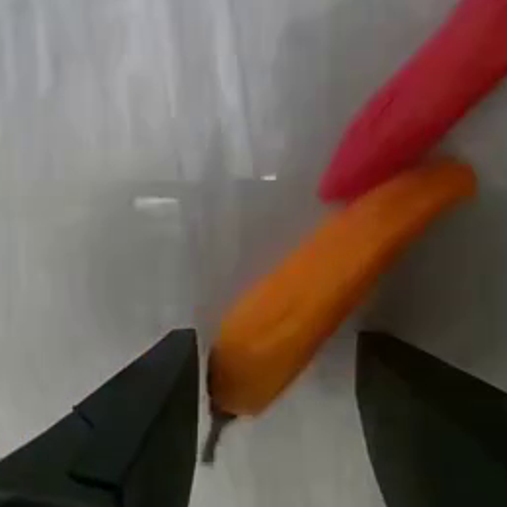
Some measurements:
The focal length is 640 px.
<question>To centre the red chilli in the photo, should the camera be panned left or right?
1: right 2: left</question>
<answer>1</answer>
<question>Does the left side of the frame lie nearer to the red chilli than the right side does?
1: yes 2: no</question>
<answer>2</answer>
